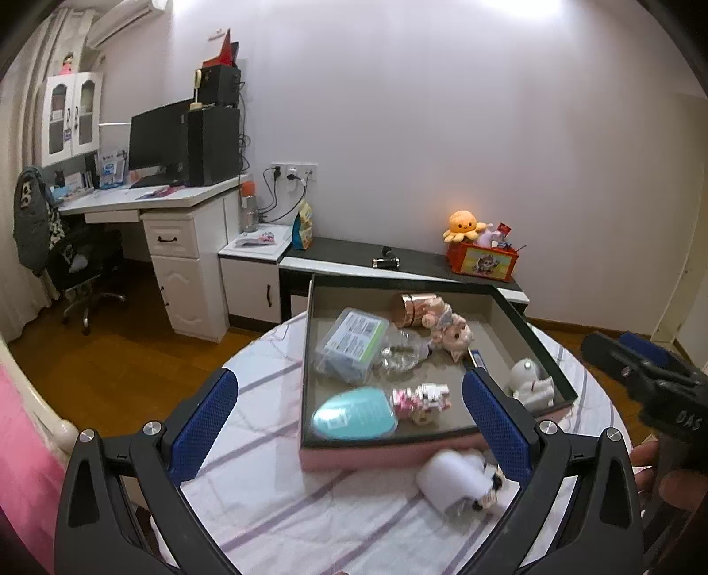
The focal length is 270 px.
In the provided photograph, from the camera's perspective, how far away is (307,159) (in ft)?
4.13

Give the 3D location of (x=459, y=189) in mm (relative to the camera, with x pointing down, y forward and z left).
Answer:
(-515, 1244, -569)

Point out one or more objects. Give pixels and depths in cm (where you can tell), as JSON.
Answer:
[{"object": "silver astronaut", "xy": [529, 382], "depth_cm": 23.5}, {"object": "copper cylinder", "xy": [409, 307], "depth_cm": 34.6}, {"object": "clear plastic case", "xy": [351, 338]}, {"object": "white roll", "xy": [451, 479], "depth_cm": 15.8}, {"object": "clear glass bottle", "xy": [400, 351]}, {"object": "teal oval case", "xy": [354, 418], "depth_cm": 20.5}]

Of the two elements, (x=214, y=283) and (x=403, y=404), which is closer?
(x=403, y=404)

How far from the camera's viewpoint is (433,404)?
217mm

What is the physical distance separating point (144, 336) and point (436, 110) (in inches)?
75.36

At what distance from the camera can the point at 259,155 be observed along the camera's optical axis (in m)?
1.26

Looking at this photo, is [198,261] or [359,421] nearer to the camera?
[359,421]

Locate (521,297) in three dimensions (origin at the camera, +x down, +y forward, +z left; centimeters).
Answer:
(3.3, 110.1, -82.4)

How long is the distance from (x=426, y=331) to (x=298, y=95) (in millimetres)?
1297

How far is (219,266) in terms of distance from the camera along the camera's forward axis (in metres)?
1.18

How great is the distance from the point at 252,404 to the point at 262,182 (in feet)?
4.37

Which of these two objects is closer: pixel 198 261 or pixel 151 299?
pixel 198 261

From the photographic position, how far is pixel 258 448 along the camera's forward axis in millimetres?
203

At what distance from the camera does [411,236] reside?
140.4 cm

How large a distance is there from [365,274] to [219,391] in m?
1.06

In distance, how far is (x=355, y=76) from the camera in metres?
1.01

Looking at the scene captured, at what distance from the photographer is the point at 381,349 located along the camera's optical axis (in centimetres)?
29.6
